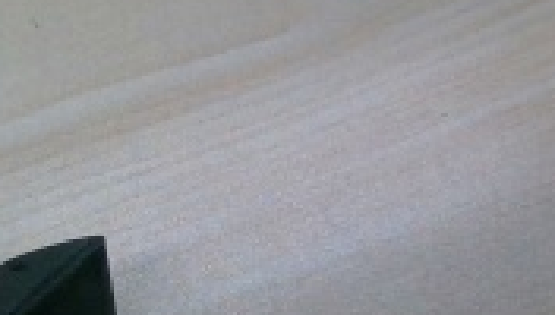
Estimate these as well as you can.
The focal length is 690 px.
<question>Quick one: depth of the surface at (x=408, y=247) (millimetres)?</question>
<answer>Approx. 127 mm.</answer>
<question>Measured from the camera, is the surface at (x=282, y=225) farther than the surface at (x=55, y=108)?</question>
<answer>Nope.</answer>
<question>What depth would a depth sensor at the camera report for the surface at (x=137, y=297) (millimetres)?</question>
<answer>Approx. 125 mm.</answer>
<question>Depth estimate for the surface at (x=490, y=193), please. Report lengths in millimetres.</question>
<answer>Approx. 131 mm.</answer>
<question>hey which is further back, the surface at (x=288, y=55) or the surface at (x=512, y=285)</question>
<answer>The surface at (x=288, y=55).</answer>
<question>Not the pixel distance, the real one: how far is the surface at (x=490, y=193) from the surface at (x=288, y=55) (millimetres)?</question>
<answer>Approx. 55 mm.</answer>
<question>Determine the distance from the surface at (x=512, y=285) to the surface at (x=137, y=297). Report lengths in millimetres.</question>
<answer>Approx. 68 mm.</answer>
